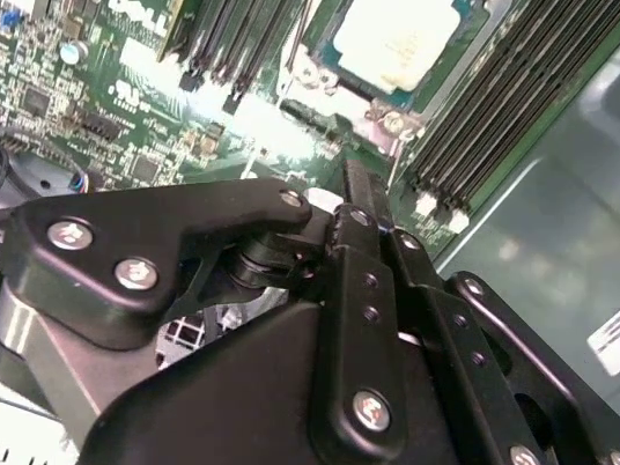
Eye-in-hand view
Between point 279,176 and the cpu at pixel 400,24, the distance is 95mm.
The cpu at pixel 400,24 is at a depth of 189mm.
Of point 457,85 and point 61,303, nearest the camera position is point 61,303.
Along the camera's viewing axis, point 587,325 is 157mm out.
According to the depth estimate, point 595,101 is 202mm from the camera.
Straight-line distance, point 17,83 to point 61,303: 202mm.
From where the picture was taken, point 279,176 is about 239mm away.
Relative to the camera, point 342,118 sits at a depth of 221mm.
